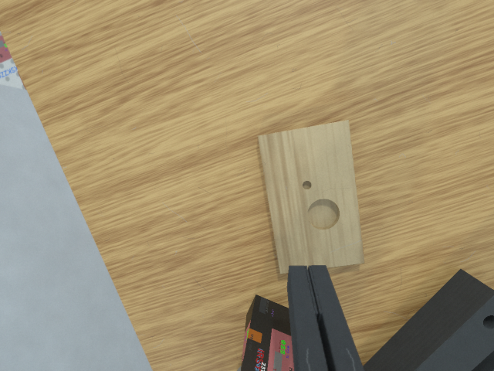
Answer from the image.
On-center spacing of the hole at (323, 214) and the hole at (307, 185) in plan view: 23 millimetres
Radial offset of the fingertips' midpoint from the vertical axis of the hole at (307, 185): 35 millimetres
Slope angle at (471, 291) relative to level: 90 degrees
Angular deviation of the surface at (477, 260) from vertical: 90 degrees
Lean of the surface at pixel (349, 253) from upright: 90 degrees
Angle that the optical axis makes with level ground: 80 degrees
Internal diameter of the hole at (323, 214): 21 millimetres
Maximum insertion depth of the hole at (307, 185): 3 millimetres
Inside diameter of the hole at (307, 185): 6 millimetres
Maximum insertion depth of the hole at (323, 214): 5 millimetres
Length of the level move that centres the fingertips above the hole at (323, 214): 25 millimetres
